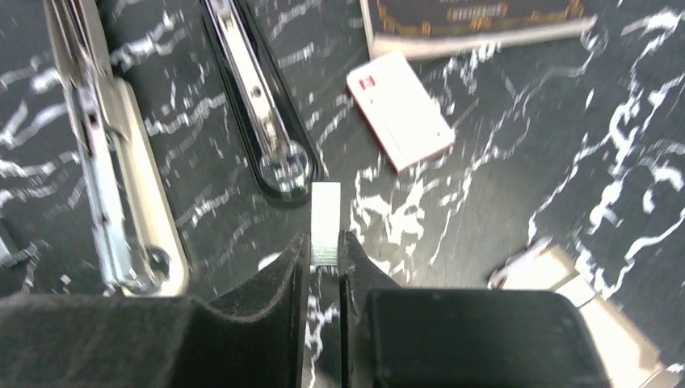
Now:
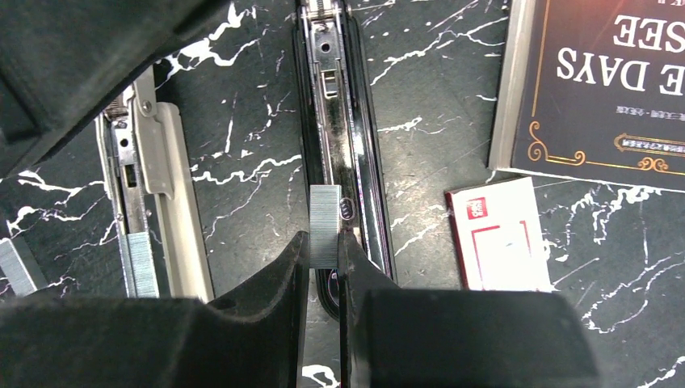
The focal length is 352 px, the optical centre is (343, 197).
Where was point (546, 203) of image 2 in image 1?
[423, 74]
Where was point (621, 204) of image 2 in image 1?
[477, 60]
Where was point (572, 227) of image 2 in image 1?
[449, 84]
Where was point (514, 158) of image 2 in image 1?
[375, 33]
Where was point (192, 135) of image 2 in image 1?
[144, 101]
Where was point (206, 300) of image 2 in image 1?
[165, 217]
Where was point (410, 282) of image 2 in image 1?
[337, 159]
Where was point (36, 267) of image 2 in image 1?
[10, 240]
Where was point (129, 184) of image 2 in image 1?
[91, 124]
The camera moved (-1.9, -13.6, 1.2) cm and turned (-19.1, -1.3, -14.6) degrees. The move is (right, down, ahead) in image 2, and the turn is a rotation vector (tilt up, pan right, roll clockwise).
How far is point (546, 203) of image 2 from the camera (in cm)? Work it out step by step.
Match in image 1: (423, 74)
Lens distortion: small
Corrected for the turn = (423, 74) rotated by (19.1, 1.3, 14.6) degrees = (498, -49)
Disparity in y = -49 - 203 = -252 px
Pixels from centre = -49 - 197 = -246 px
Depth = (focal length * move down - pixels from centre * move ahead) / disparity = (352 * (-13.6) - (-246) * 1.2) / (-252) = (-4787.2 - (-295.2)) / (-252) = -4492 / (-252) = 17.8 cm
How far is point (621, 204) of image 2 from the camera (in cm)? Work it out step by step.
Match in image 1: (477, 60)
Lens distortion: small
Corrected for the turn = (477, 60) rotated by (19.1, 1.3, 14.6) degrees = (568, -51)
Disparity in y = -51 - 204 = -255 px
Pixels from centre = -51 - 197 = -248 px
Depth = (focal length * move down - pixels from centre * move ahead) / disparity = (352 * (-13.6) - (-248) * 1.2) / (-255) = (-4787.2 - (-297.6)) / (-255) = -4489.6 / (-255) = 17.6 cm
